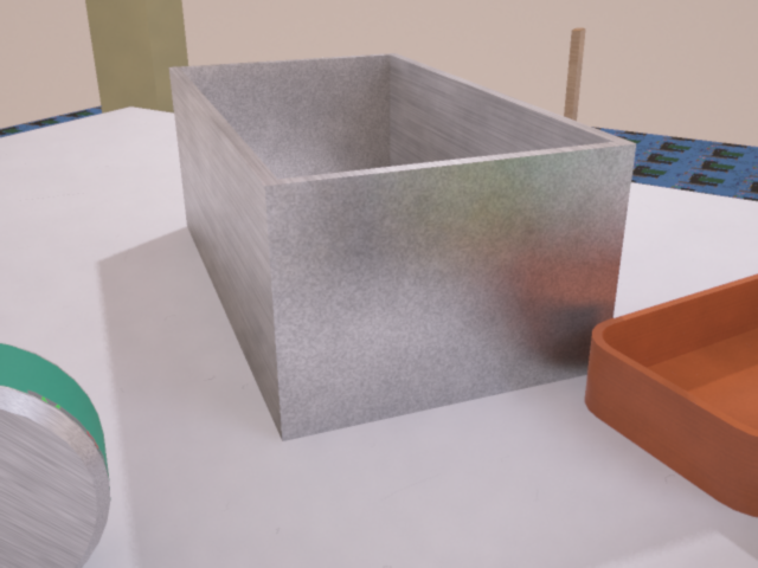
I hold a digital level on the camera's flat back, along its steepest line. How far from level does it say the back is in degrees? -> 65
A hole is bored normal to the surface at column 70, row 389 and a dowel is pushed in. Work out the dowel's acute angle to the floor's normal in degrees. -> 56
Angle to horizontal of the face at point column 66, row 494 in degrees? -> 90
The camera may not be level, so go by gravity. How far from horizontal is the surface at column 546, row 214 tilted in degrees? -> 90
